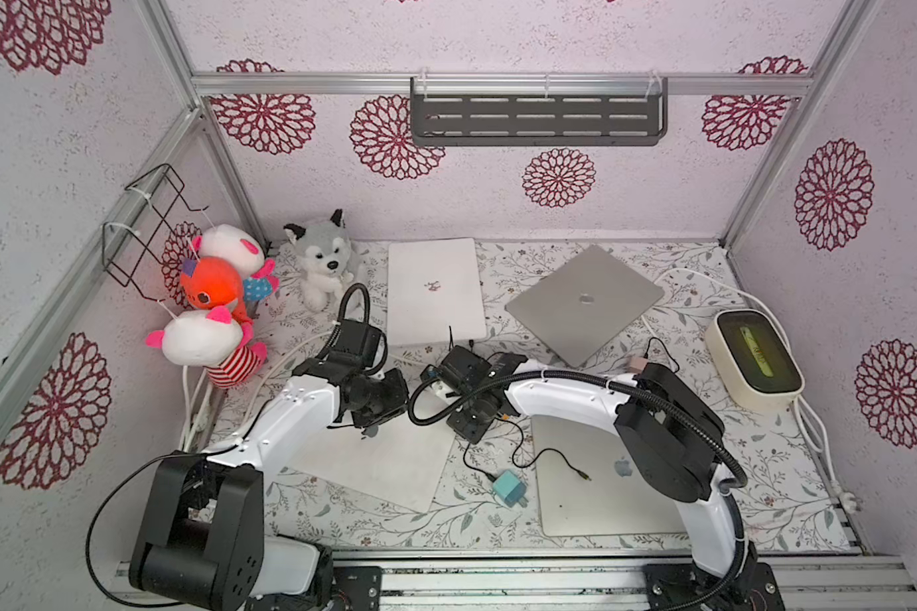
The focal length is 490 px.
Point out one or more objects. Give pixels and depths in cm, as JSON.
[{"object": "white pink plush striped", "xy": [215, 339], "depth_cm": 82.1}, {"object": "white pink plush top", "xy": [231, 243], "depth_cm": 95.2}]
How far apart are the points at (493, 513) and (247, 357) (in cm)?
52.2
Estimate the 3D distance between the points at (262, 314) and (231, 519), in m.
0.744
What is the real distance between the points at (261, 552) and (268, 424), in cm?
12.1
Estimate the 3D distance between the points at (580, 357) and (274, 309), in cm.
68.1
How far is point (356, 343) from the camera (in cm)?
71.1
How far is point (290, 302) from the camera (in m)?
1.123
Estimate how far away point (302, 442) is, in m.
0.554
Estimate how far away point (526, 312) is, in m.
1.102
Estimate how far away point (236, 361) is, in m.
0.891
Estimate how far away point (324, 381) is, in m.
0.614
